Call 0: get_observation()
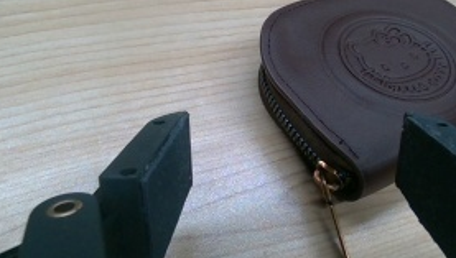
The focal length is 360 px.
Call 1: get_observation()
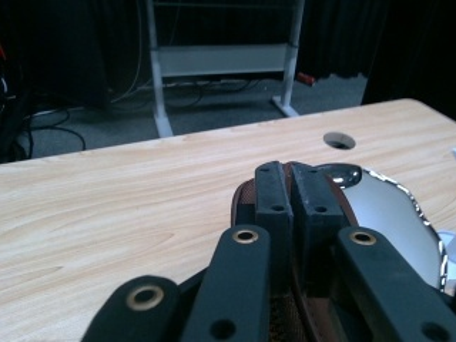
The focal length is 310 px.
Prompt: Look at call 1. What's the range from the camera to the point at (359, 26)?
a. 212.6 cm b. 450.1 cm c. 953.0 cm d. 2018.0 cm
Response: a

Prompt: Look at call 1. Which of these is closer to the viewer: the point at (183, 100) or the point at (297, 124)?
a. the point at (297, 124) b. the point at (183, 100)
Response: a

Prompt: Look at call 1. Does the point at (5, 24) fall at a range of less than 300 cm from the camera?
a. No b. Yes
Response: b

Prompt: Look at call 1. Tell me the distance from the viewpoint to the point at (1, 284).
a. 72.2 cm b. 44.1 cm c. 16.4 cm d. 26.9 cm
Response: d

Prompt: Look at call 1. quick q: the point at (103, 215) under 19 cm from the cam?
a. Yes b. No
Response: b

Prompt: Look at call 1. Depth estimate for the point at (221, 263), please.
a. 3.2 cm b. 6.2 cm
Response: b

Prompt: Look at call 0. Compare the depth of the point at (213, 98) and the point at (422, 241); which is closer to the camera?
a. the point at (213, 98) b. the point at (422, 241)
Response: b

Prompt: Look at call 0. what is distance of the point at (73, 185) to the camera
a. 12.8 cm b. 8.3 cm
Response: a

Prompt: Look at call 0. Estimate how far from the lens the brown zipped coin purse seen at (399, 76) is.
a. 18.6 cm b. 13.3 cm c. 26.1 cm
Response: b

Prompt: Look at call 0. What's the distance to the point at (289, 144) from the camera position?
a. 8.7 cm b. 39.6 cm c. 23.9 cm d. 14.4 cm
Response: d

